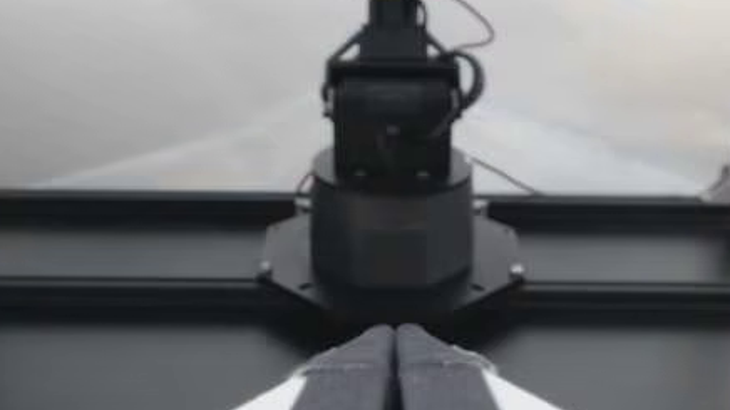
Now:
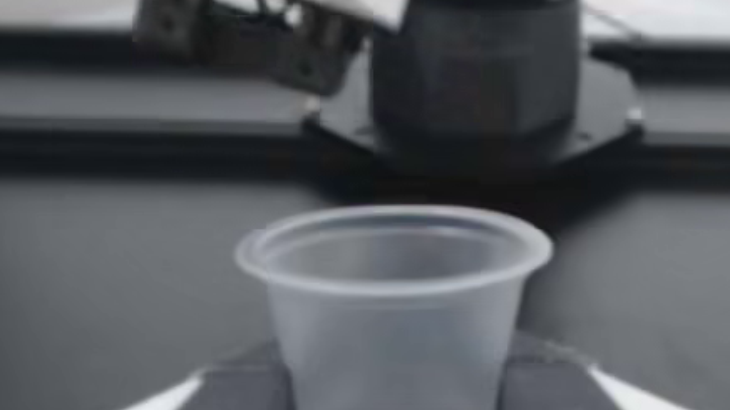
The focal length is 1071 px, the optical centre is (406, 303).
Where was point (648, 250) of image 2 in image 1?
[524, 378]
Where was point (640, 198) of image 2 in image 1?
[521, 335]
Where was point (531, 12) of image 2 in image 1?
[435, 196]
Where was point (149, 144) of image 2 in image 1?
[136, 297]
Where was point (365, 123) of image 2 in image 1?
[308, 279]
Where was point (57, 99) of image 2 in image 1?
[56, 257]
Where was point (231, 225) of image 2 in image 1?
[206, 365]
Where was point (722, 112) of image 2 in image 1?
[590, 259]
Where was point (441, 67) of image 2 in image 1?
[365, 238]
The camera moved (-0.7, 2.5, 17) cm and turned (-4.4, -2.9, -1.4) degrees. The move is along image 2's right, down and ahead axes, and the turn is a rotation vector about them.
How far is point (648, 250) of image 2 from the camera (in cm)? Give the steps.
In image 1: (524, 378)
Lens distortion: small
Without the rotation = (524, 378) rotated by (4.4, 2.9, 1.4) degrees = (578, 299)
Disparity in x = 578 - 648 = -70 px
Pixels from centre = 578 - 406 = 172 px
Depth = (focal length * move right - pixels from centre * move ahead) / disparity = (1071 * (-0.7) - 172 * 17) / (-70) = (-749.7 - 2924) / (-70) = -3673.7 / (-70) = 52.5 cm
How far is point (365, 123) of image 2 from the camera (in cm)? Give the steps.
In image 1: (308, 279)
Lens distortion: small
Without the rotation = (308, 279) rotated by (4.4, 2.9, 1.4) degrees = (364, 195)
Disparity in y = 195 - 123 = 72 px
Pixels from centre = 195 - 303 = -108 px
Depth = (focal length * move down - pixels from centre * move ahead) / disparity = (1071 * 2.5 - (-108) * 17) / 72 = (2677.5 - (-1836)) / 72 = 4513.5 / 72 = 62.7 cm
